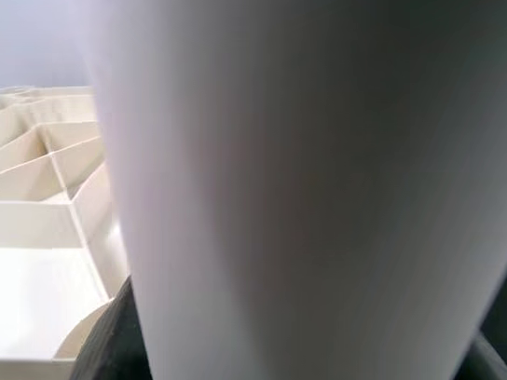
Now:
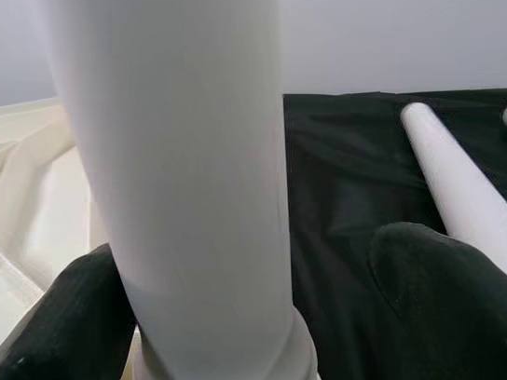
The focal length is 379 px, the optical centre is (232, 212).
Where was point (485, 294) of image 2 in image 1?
on the gripper
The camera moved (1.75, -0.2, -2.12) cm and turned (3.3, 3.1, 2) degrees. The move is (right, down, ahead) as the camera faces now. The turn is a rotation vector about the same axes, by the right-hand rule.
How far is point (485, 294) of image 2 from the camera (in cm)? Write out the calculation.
In image 1: it moves with the camera, so can't triangulate
Depth ≈ 6.3 cm
